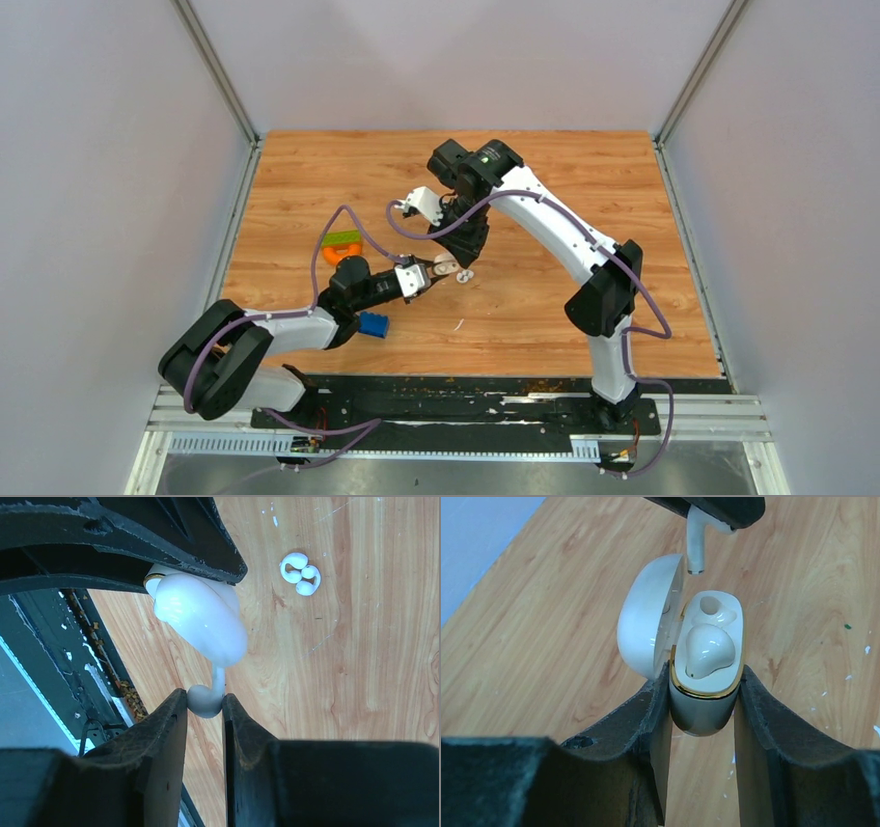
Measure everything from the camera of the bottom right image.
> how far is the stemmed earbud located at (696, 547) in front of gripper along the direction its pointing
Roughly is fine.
Around 2 cm.
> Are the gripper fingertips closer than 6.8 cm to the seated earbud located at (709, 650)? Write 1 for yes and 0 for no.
1
